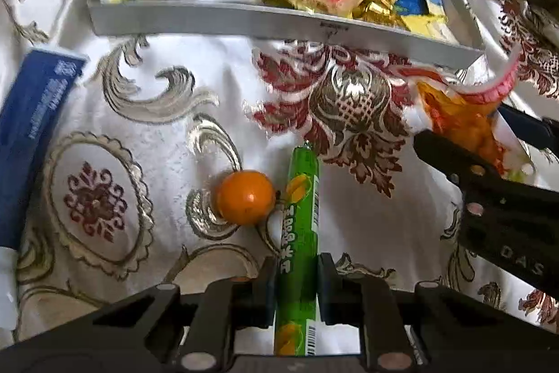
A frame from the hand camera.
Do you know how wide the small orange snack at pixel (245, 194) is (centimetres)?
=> ~3.5cm
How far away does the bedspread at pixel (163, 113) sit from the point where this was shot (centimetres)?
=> ~18.7cm
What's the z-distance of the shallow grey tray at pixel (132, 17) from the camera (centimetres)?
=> ~19.3cm
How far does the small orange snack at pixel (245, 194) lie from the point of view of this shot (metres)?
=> ~0.184m
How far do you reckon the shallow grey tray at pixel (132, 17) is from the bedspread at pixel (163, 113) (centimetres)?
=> ~8.2cm
